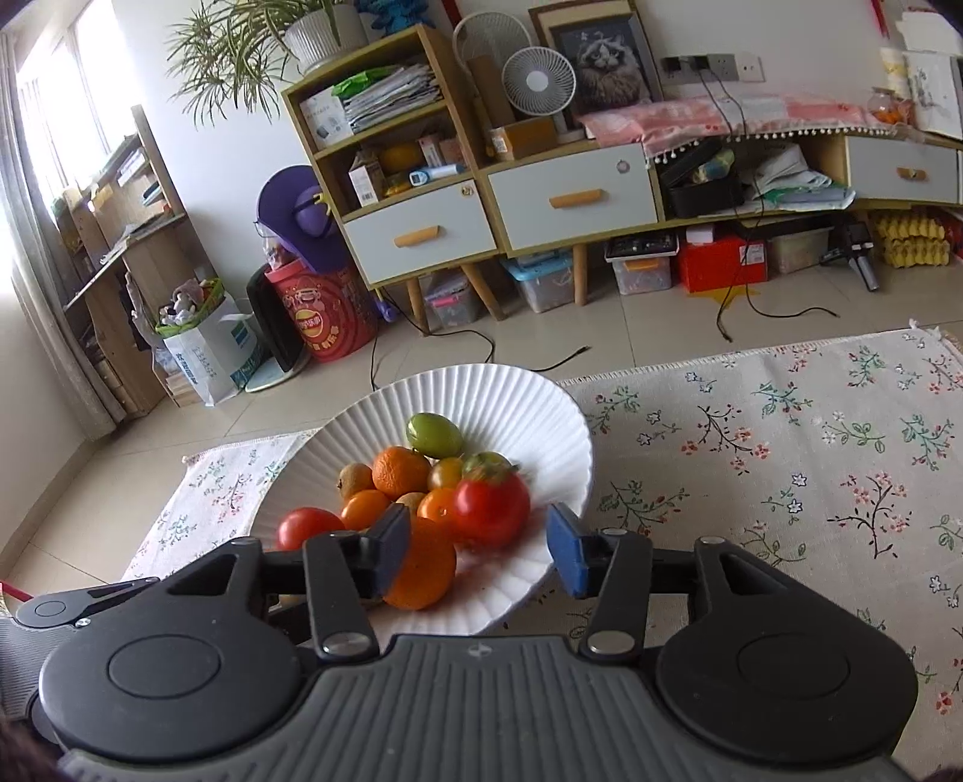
### Quick check: width of the green fruit @ (433, 435)?
A) 4.9 centimeters B) 3.4 centimeters
B)

### checking depth order, the red tomato @ (306, 522) or the white ribbed plate nearer the camera?
A) the white ribbed plate B) the red tomato
B)

